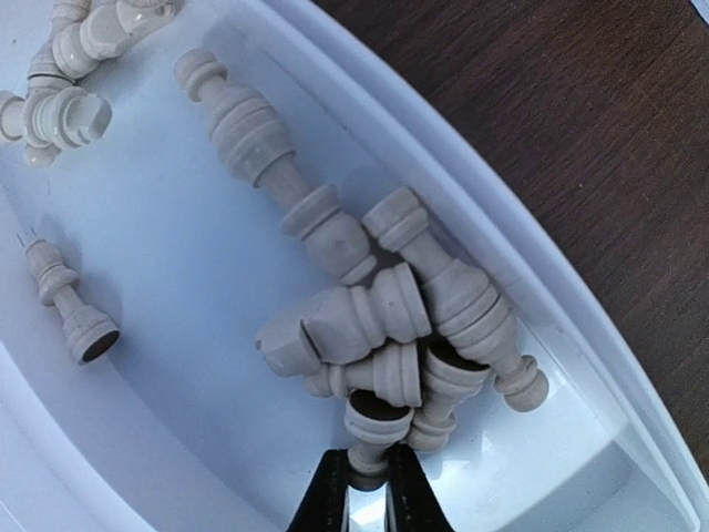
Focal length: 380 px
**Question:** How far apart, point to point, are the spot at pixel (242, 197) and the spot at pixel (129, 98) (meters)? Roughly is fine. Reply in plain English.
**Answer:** The segment joining the spot at pixel (242, 197) and the spot at pixel (129, 98) has a length of 0.05 meters.

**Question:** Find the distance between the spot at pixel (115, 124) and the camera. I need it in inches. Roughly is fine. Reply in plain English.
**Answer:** Along the camera's viewing axis, the spot at pixel (115, 124) is 4 inches out.

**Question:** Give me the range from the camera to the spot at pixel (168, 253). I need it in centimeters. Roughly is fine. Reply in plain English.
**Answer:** The spot at pixel (168, 253) sits 9 centimeters from the camera.

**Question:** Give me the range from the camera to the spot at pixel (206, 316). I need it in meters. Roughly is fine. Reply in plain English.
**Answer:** The spot at pixel (206, 316) appears at a camera distance of 0.09 meters.

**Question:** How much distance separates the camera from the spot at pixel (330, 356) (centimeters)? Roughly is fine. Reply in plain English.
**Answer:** The estimated depth of the spot at pixel (330, 356) from the camera is 8 centimeters.

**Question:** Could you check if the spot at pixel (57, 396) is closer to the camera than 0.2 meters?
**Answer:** Yes

